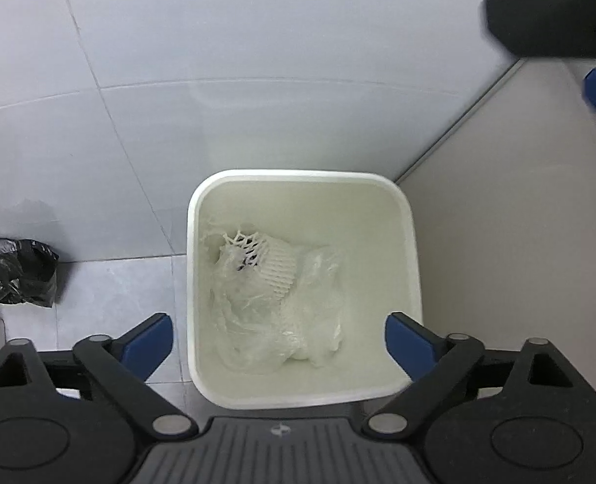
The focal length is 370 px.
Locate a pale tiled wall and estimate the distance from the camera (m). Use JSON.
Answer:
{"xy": [184, 22], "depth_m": 0.180}

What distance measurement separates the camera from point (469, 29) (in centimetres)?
21.1

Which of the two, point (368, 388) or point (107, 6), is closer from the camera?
point (107, 6)

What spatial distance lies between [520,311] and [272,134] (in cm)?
28.3

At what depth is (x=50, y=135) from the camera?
0.250 m

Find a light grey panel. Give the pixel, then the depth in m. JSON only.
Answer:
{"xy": [518, 243], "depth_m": 0.276}

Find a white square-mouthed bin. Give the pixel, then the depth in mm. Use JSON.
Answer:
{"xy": [304, 287], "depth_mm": 479}

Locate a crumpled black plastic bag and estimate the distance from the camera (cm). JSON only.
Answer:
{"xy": [0, 270], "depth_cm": 48.8}

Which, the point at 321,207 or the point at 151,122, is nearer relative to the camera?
the point at 151,122

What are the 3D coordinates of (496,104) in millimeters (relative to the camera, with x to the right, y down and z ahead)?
(185, -124, 281)

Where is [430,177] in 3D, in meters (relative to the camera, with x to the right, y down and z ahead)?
(0.157, -0.075, 0.402)

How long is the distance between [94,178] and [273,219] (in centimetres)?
21.0

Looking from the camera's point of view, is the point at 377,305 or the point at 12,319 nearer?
the point at 377,305

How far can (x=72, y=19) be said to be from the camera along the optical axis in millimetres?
150

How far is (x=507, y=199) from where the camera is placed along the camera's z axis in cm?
28.5

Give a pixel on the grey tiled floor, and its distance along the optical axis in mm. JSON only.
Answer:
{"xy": [110, 292], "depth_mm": 703}

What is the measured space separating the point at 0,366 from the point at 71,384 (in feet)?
0.067

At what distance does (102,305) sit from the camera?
69.2 cm

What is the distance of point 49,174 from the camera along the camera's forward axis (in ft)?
1.017

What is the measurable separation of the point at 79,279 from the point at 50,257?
177 millimetres

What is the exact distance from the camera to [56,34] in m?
0.154

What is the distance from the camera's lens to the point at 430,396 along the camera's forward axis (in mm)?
68
